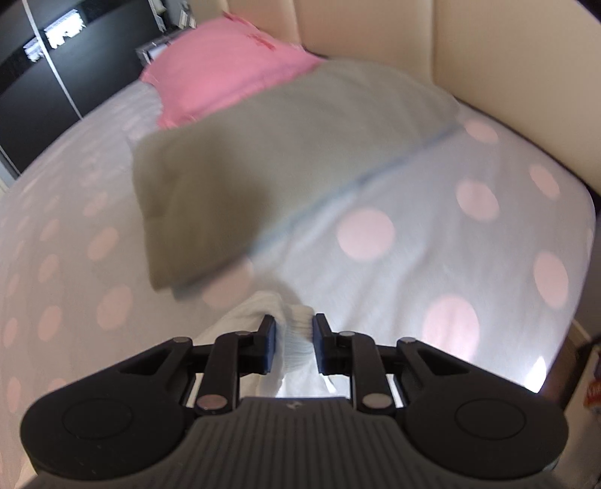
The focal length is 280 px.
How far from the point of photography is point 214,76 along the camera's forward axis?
53.6cm

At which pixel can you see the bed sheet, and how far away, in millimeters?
[413, 263], 291 millimeters

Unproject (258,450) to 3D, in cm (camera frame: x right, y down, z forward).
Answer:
(-0.7, 3.6, 4.2)

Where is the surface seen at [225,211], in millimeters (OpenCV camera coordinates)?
(-77, -47, 303)

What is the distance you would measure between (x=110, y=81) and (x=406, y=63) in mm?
2226

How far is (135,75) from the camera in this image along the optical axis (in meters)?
1.660

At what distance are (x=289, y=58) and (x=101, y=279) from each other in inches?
23.31

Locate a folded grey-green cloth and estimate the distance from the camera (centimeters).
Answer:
[263,158], 32.2 centimeters

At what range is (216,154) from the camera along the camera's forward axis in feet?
1.095

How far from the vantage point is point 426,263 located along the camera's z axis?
0.944 feet

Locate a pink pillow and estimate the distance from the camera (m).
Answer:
[225,72], 0.535 m

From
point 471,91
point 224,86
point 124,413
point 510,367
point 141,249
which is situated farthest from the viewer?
point 224,86

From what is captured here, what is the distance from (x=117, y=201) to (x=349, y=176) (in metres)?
0.439

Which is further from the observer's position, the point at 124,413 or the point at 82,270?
the point at 82,270

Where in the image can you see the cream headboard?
(507, 74)

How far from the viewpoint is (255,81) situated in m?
0.538

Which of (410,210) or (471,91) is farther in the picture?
(471,91)

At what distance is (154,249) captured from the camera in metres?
0.297

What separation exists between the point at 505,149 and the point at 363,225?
32.6 cm

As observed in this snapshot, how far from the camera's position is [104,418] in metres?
0.043

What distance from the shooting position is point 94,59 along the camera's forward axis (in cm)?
135.2
